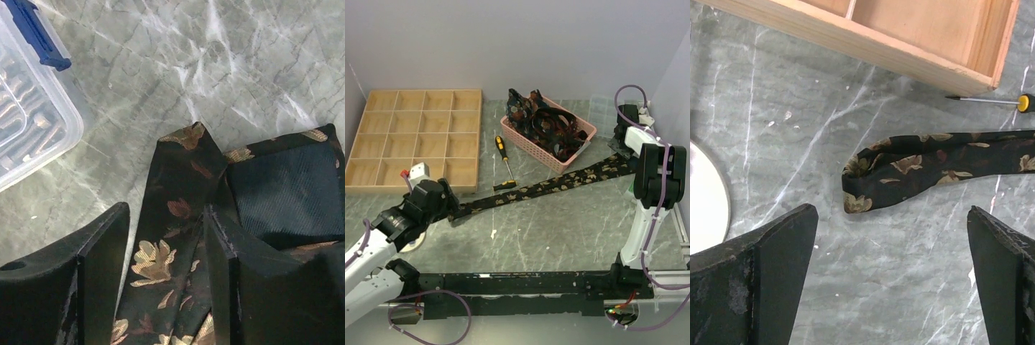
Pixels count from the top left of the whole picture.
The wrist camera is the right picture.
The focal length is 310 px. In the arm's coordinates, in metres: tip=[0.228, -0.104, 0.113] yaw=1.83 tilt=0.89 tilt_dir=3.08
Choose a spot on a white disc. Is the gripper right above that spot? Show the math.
White disc: at (700, 180)
Going straight down, the gripper lands at: (852, 191)
Error right in the image: about -0.100 m
Error up in the image: about 0.010 m
Image right, in the arm's axes = (cos(yaw), sin(yaw)) = (cos(1.83), sin(1.83)) = (-0.256, 0.967)
Image up, in the arm's axes = (-sin(yaw), cos(yaw)) = (-0.967, -0.256)
Move = error right * image right + error up * image up = -0.100 * (-0.256, 0.967) + 0.010 * (-0.967, -0.256) = (0.016, -0.099) m
Goal = tip + move = (0.228, -0.104) + (0.016, -0.099) = (0.244, -0.203) m
Length of the move = sqrt(0.016^2 + (-0.099)^2) = 0.100 m
Lined up (within 0.02 m)? 0.100 >= 0.02, so no
